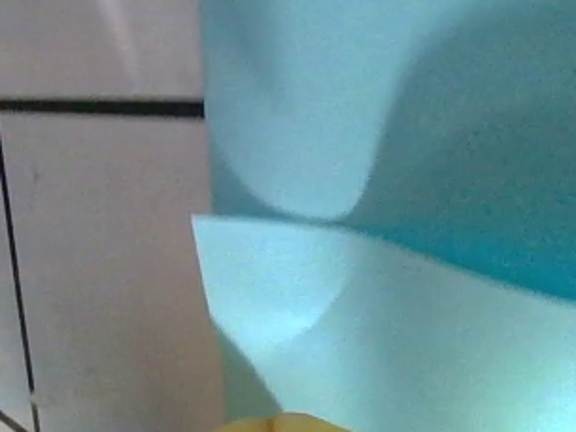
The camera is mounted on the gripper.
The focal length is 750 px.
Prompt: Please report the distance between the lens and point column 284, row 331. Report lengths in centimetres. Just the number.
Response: 13.0

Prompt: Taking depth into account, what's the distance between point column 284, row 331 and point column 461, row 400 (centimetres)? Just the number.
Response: 3.5

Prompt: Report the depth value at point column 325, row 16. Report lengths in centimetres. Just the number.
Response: 10.9

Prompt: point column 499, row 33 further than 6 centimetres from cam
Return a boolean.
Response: True

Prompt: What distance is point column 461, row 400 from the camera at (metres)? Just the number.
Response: 0.106

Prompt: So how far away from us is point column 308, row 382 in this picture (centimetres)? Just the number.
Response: 12.8

